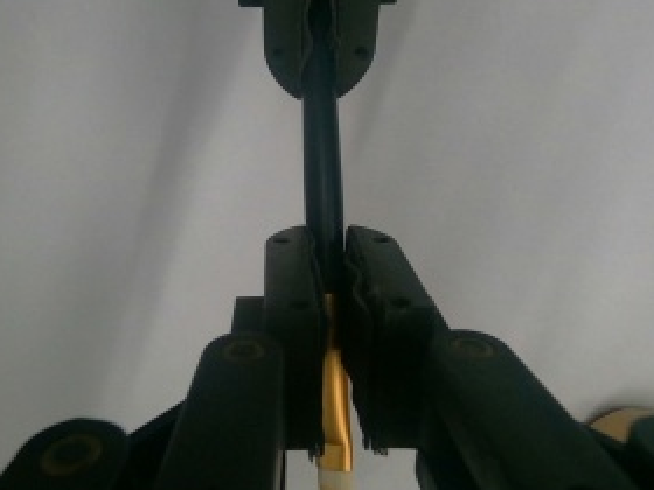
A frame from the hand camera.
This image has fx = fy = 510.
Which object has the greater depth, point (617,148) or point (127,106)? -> point (617,148)
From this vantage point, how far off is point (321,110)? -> 9.1 cm
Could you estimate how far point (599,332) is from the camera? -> 22.2 cm
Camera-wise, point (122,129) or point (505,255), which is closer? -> point (122,129)
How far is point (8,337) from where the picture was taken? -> 18.1 cm
